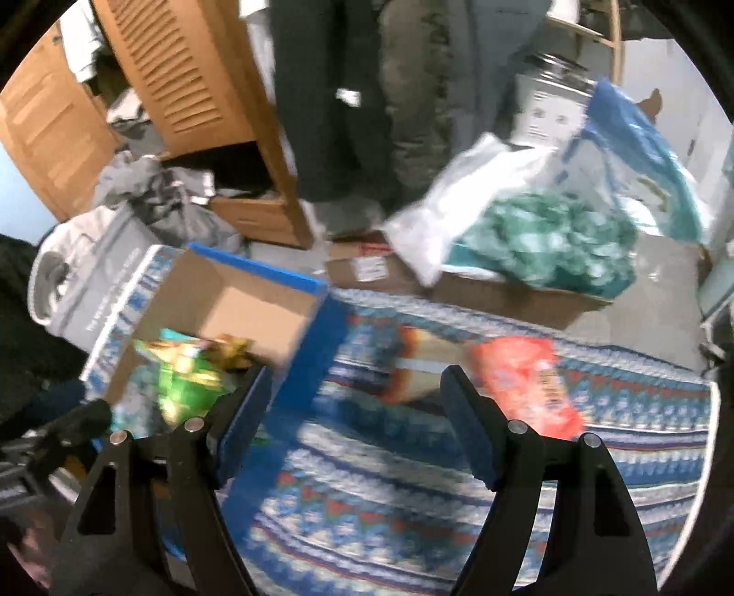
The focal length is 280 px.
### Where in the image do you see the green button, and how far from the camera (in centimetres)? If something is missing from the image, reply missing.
missing

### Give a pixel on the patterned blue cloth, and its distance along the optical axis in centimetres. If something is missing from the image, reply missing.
(413,482), 23.6 cm

